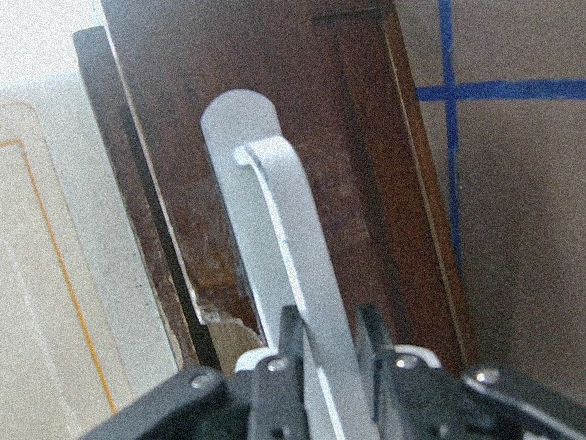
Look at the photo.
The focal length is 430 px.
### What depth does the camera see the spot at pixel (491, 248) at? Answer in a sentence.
The depth is 285 mm.

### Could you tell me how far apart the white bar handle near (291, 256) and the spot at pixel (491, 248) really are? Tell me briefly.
196 mm or so.

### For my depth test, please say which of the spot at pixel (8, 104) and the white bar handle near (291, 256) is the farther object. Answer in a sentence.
The spot at pixel (8, 104) is deeper.

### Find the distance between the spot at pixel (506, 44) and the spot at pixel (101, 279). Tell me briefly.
Best guess: 254 mm.

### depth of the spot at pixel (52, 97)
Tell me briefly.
Estimated at 228 mm.

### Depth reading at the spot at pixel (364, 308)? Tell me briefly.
Roughly 146 mm from the viewpoint.

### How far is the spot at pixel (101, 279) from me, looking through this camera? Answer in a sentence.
It's roughly 237 mm from the lens.

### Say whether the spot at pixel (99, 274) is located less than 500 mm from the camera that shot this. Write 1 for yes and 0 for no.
1

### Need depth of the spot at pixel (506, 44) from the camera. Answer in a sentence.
It's 228 mm away.

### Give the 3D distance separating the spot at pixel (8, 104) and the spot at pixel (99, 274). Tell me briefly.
Somewhere around 100 mm.

